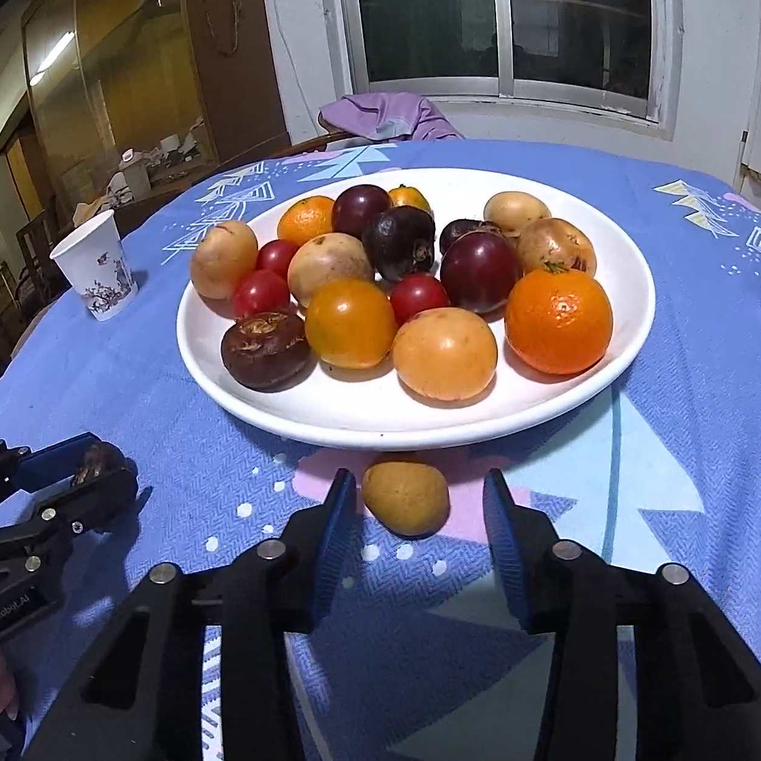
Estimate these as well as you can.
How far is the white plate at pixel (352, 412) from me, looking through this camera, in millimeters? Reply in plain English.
The white plate at pixel (352, 412) is at a depth of 149 mm.
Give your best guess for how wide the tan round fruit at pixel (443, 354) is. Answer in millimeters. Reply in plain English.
The width of the tan round fruit at pixel (443, 354) is 39 mm.
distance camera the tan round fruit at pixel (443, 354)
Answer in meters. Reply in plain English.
The distance from the camera to the tan round fruit at pixel (443, 354) is 0.132 m.
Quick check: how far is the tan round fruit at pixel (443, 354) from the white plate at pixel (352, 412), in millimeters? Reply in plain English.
The Euclidean distance from the tan round fruit at pixel (443, 354) to the white plate at pixel (352, 412) measures 45 mm.
